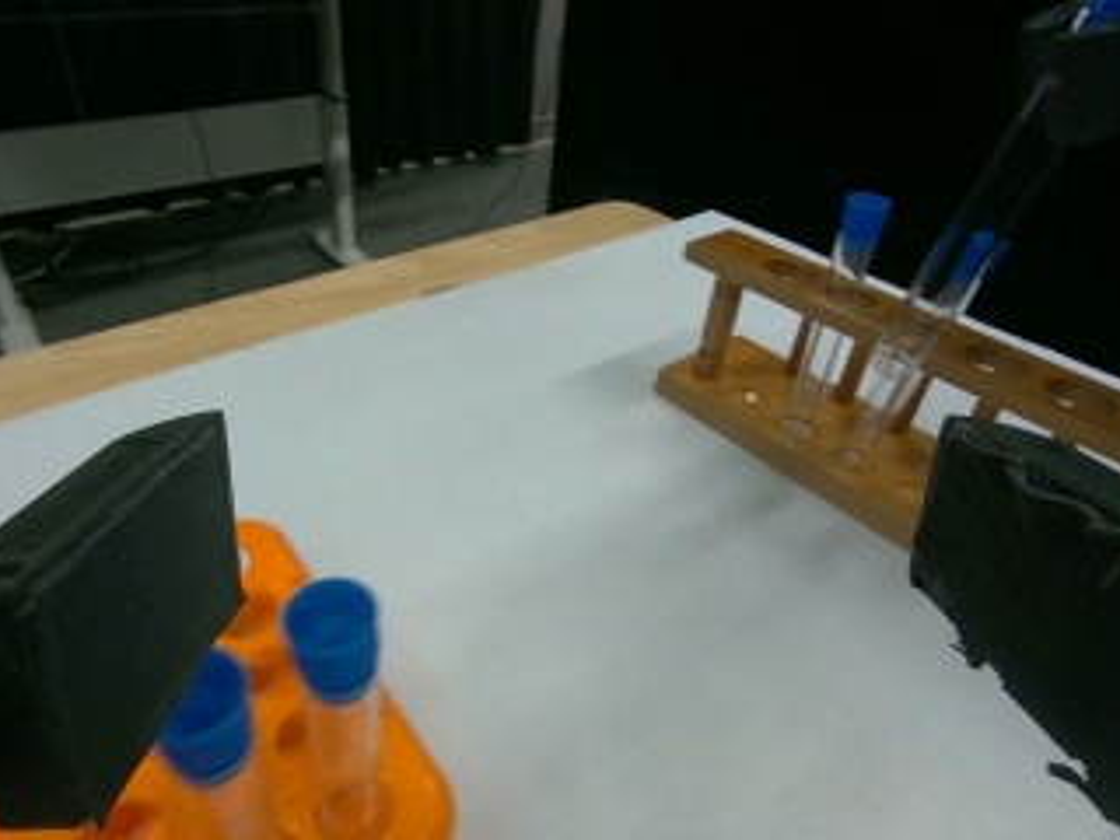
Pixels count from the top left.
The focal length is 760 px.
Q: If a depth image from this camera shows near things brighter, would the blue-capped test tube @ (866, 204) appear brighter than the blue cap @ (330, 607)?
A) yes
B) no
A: B) no
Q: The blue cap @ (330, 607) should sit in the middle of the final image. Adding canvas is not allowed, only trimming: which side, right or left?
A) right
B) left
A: A) right
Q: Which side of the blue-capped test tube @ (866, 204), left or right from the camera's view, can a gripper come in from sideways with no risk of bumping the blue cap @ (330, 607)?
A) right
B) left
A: A) right
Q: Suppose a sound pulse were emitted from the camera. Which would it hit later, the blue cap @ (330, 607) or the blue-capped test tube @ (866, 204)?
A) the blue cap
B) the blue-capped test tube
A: B) the blue-capped test tube
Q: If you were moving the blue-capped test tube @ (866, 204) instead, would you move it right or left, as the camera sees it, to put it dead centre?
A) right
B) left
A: B) left
